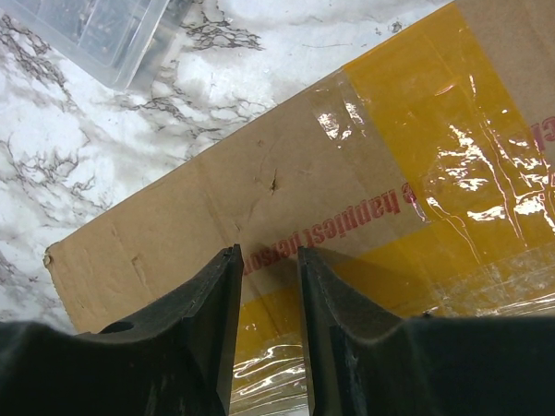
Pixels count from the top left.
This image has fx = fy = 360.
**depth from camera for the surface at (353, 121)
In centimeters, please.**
13.8 centimeters

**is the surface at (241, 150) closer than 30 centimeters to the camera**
Yes

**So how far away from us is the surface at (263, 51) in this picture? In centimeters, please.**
28.9 centimeters

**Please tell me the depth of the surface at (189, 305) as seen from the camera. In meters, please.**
0.087 meters

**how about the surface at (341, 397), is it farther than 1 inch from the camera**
Yes

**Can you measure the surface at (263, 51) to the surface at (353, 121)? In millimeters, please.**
181 millimeters

